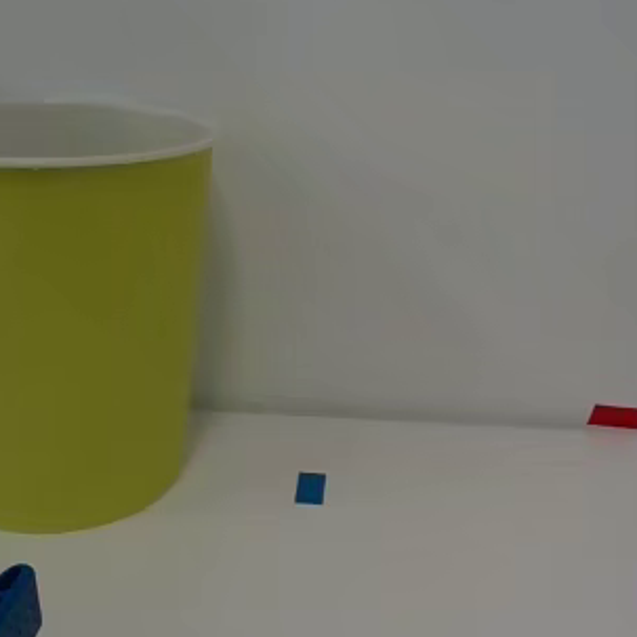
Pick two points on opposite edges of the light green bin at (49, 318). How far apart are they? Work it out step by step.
True span ~ 28.2 cm
Opposite edges: (27, 104), (27, 532)
Apparent span = 532 - 104 = 428 px
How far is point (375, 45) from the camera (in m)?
0.53
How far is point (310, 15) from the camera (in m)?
0.53
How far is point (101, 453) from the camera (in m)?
0.49
